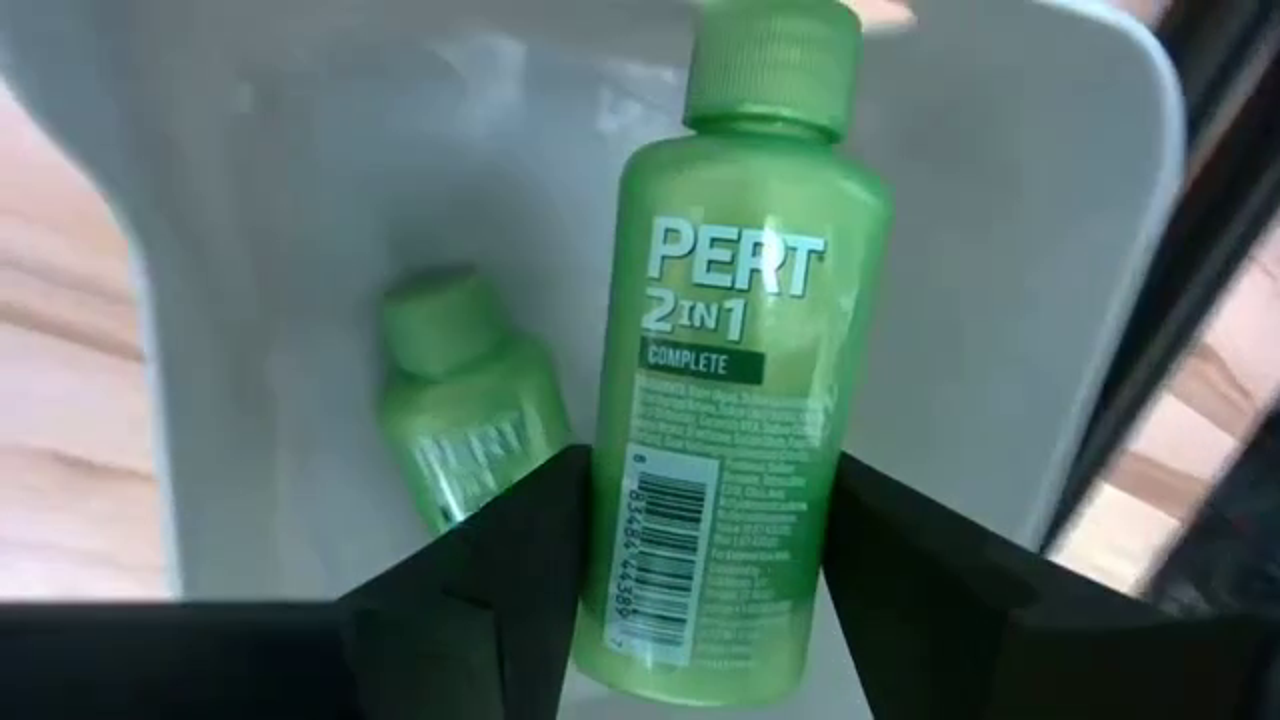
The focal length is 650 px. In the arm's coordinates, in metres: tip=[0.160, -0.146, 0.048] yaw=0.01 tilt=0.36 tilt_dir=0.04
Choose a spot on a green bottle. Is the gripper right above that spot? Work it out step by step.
Green bottle: at (753, 213)
Spot straight below the gripper: (702, 473)
Offset right in the image ≈ -0.005 m, ignoring height (the point only appears right of the landing spot because of the viewpoint)
Offset up in the image ≈ 0.045 m
Image right, in the arm's axes = (cos(yaw), sin(yaw)) = (cos(0.01), sin(0.01)) = (1.000, 0.010)
Image up, in the arm's axes = (-sin(yaw), cos(yaw)) = (-0.010, 1.000)
Move = offset right × image right + offset up × image up = -0.005 × (1.000, 0.010) + 0.045 × (-0.010, 1.000) = (-0.005, 0.045) m
New position = tip + move = (0.160, -0.146) + (-0.005, 0.045) = (0.155, -0.101) m
Length of the move = √((-0.005)² + 0.045²) = 0.045 m
Lined up (within 0.02 m)? 0.045 ≥ 0.02, so no
